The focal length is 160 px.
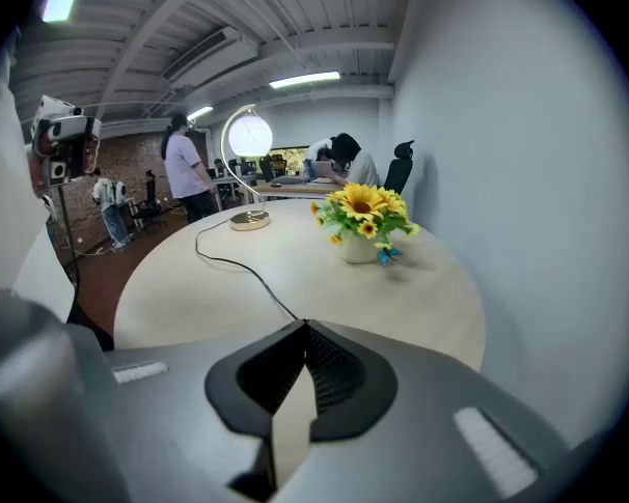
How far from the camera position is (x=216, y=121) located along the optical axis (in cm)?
348.8

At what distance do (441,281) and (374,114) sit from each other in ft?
14.36

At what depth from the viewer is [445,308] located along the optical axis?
0.719 ft

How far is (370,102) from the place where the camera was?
2.71m

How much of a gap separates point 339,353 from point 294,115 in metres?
4.94

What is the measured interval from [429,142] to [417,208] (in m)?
0.63

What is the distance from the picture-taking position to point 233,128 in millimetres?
385

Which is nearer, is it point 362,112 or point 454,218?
point 454,218

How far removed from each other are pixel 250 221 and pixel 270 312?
1.288 ft

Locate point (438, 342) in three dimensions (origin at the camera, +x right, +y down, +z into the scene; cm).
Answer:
(17.5, 13.1, 17.2)

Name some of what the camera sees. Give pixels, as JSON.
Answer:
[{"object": "cord", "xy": [252, 271]}]

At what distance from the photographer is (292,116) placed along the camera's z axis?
3.33 m

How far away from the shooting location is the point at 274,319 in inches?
9.12

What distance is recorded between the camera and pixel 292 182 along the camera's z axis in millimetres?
1528

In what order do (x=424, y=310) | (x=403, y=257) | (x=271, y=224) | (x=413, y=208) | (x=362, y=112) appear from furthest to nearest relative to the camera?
(x=362, y=112) → (x=413, y=208) → (x=271, y=224) → (x=403, y=257) → (x=424, y=310)

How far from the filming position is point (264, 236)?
1.564 feet

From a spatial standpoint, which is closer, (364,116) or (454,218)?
(454,218)

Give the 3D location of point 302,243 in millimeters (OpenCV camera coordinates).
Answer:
(-33, -23, 434)
